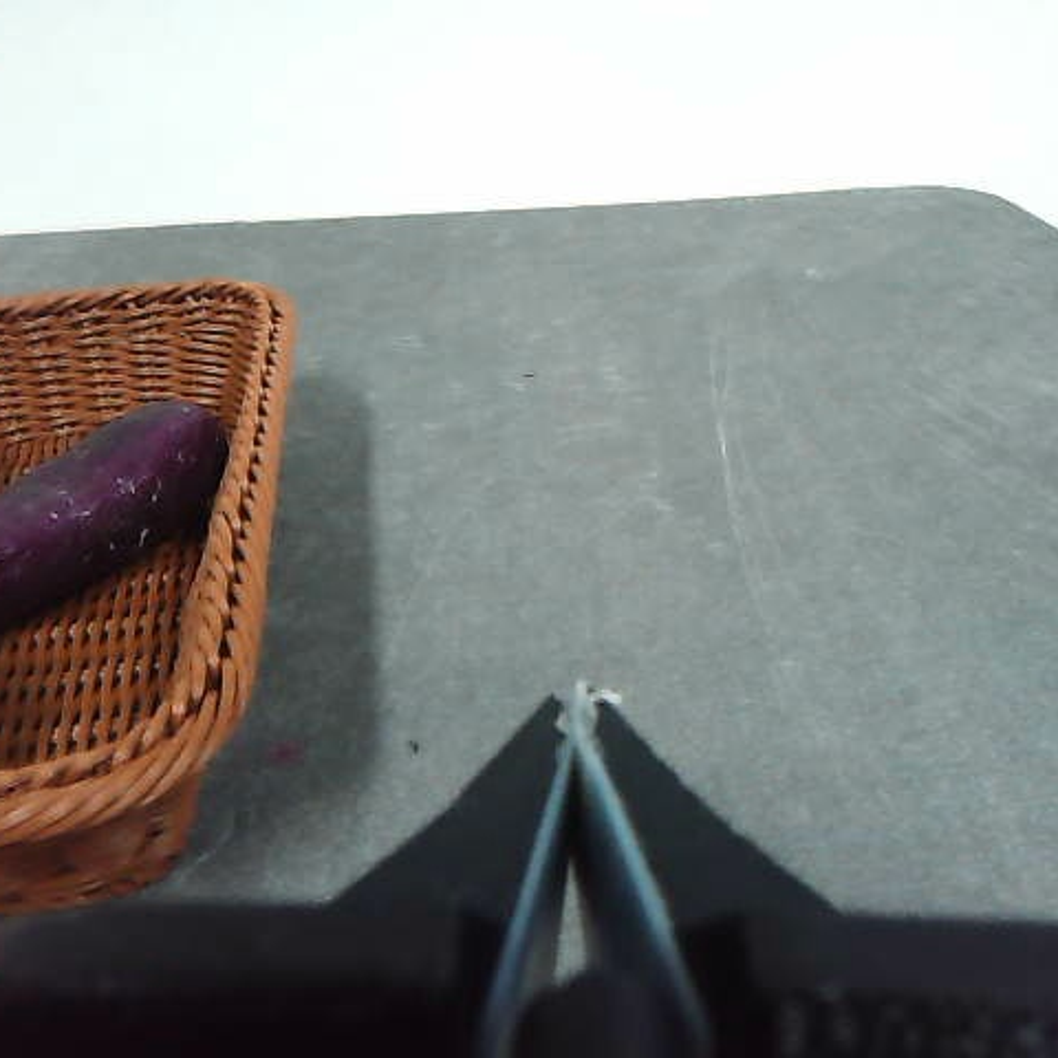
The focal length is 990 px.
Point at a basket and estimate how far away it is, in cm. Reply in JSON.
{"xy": [106, 699], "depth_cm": 28.5}
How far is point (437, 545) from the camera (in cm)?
37.2
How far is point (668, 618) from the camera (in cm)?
33.6
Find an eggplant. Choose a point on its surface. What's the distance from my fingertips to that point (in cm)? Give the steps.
Where the fingertips would meet: at (594, 764), depth ≈ 12.3 cm
Eggplant: at (135, 486), depth ≈ 32.1 cm
Ahead = object depth − fingertip depth = 32.1 − 12.3 = 19.8 cm
Right of the fingertips ≈ -14.6 cm
Down from the fingertips ≈ -4.2 cm
Distance = √(ahead² + right² + down²) = √(19.8² + (-14.6)² + (-4.2)²) = 25.0 cm
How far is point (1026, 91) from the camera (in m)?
0.720
